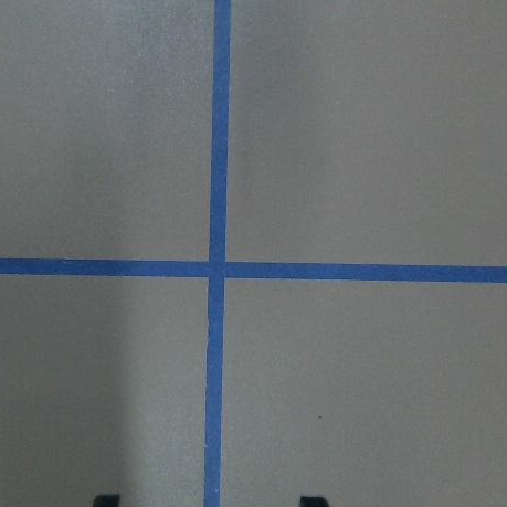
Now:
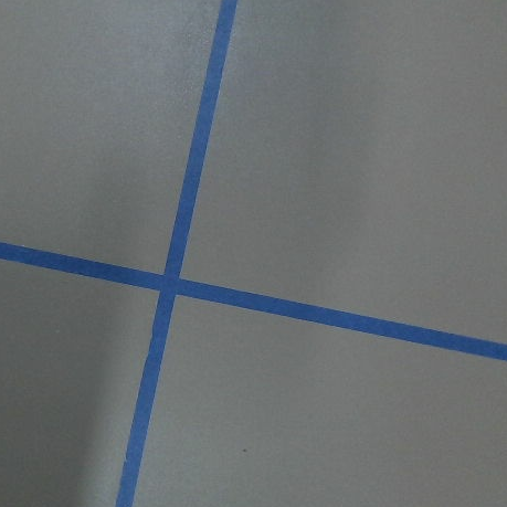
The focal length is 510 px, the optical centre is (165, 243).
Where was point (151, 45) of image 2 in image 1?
[152, 30]
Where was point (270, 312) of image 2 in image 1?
[321, 278]
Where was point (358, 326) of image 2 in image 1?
[412, 276]
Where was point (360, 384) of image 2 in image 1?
[423, 333]
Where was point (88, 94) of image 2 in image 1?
[98, 93]
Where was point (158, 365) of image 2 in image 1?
[220, 350]
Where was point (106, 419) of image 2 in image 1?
[179, 410]
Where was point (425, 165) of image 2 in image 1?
[455, 99]
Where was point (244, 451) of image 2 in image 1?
[319, 417]
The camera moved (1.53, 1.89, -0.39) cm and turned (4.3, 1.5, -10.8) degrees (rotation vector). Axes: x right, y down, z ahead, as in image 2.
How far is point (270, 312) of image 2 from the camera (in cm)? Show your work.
In image 1: (321, 278)
Lens distortion: small
With the camera's turn undone = (321, 278) rotated by (-4.3, -1.5, 10.8) degrees = (295, 344)
Disparity in y = 344 - 312 = 32 px
Pixels from centre = 344 - 243 = 101 px
Depth = (focal length * move down - pixels from centre * move ahead) / disparity = (510 * 1.89 - 101 * (-0.39)) / 32 = (963.9 - (-39.39)) / 32 = 1003.29 / 32 = 31.4 cm
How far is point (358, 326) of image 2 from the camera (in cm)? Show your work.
In image 1: (412, 276)
Lens distortion: small
With the camera's turn undone = (412, 276) rotated by (-4.3, -1.5, 10.8) degrees = (384, 358)
Disparity in y = 358 - 326 = 32 px
Pixels from centre = 358 - 243 = 115 px
Depth = (focal length * move down - pixels from centre * move ahead) / disparity = (510 * 1.89 - 115 * (-0.39)) / 32 = (963.9 - (-44.85)) / 32 = 1008.75 / 32 = 31.5 cm
